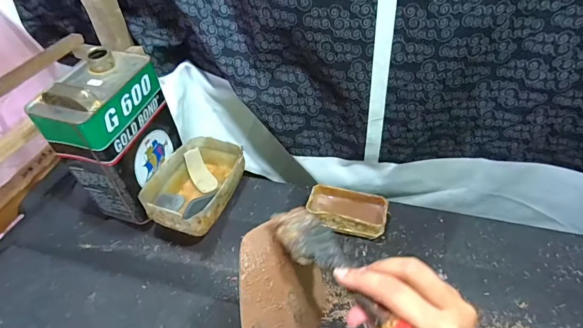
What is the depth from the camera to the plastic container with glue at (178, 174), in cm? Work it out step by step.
Edges: (222, 140), (165, 227)
Real span parallel to the image plane ≈ 18.3 cm
Span in the image = sqrt((222 - 165)^2 + (227 - 140)^2) = 104 px
Focal length ≈ 360 px
Distance = focal length * real span / span in the image = 360 * 18.3 / 104 = 63.3 cm
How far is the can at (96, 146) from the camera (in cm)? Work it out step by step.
Edges: (45, 90), (148, 221)
Real span parallel to the image plane ≈ 27.3 cm
Span in the image = sqrt((148 - 45)^2 + (221 - 90)^2) = 167 px
Distance = focal length * real span / span in the image = 360 * 27.3 / 167 = 58.9 cm
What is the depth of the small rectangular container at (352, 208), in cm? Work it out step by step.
Edges: (305, 204), (387, 220)
Real span parallel to the image plane ≈ 13.7 cm
Span in the image = sqrt((387 - 305)^2 + (220 - 204)^2) = 84 px
Distance = focal length * real span / span in the image = 360 * 13.7 / 84 = 58.7 cm
